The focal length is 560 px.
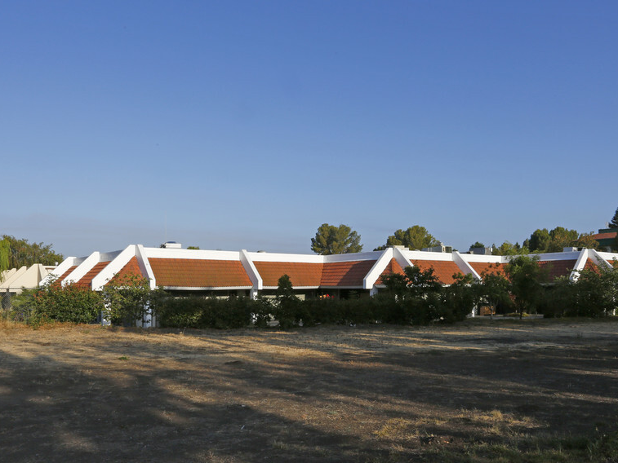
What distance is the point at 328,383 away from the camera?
11.0 metres

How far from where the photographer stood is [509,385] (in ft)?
34.2

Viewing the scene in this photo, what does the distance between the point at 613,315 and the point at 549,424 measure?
90.5ft

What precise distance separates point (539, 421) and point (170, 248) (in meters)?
28.2

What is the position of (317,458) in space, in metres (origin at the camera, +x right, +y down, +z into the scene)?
(0.09, 2.53, 6.27)

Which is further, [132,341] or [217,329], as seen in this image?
[217,329]

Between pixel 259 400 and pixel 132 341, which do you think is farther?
pixel 132 341

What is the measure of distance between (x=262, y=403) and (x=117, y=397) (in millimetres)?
2571

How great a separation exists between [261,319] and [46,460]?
56.2 feet

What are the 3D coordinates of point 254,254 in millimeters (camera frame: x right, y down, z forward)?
(-3381, 1455, 35300)

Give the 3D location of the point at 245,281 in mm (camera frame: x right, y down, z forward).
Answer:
(-3665, 2913, 32874)

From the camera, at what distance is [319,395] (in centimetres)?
981

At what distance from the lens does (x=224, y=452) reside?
21.7 feet

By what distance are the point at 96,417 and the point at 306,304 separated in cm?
1599

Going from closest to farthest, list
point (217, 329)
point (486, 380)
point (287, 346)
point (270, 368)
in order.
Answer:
1. point (486, 380)
2. point (270, 368)
3. point (287, 346)
4. point (217, 329)

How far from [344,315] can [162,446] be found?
18318 mm

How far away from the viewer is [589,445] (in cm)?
601

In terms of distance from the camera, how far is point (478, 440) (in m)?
6.76

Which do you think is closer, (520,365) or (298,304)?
(520,365)

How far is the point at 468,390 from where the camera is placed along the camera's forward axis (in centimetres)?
1007

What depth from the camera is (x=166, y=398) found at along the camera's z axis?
32.1 feet

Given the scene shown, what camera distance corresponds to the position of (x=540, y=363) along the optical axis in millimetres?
13330

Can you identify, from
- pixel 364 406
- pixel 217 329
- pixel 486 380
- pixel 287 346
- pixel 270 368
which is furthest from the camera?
pixel 217 329
